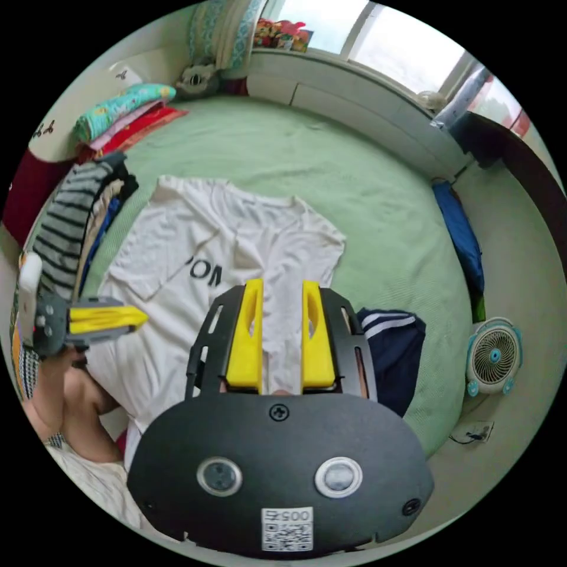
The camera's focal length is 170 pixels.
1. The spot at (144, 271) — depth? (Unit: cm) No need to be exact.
About 26 centimetres.
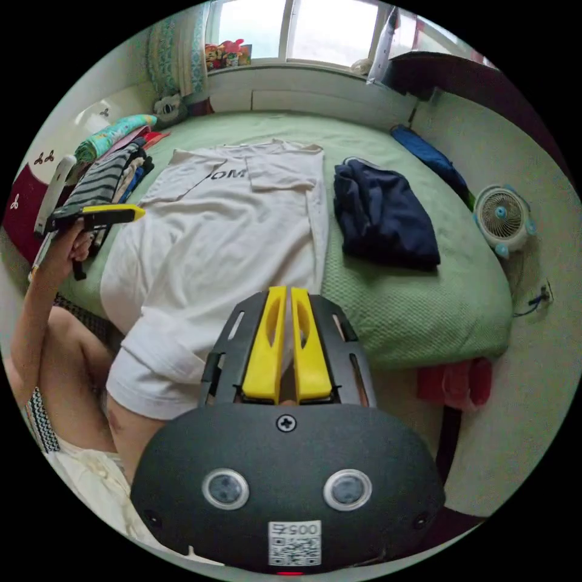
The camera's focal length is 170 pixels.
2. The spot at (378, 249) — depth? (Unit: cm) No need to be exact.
About 25 centimetres.
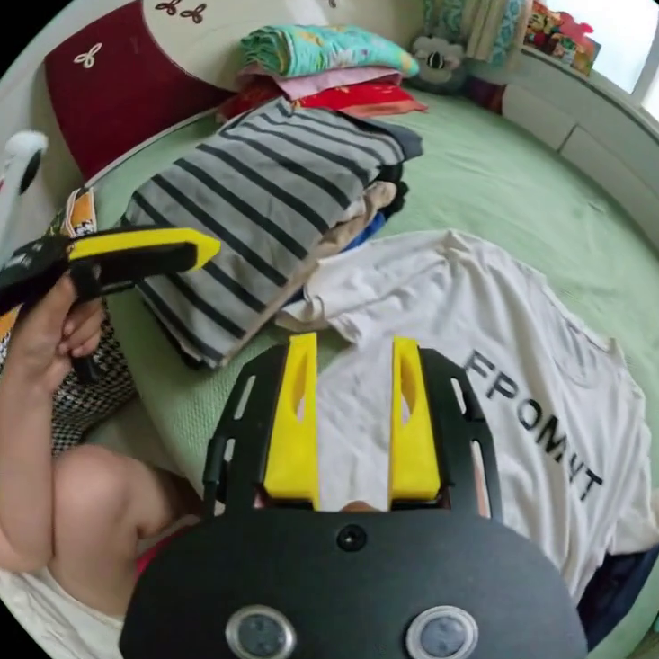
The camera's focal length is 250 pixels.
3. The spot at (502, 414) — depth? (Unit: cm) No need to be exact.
About 25 centimetres.
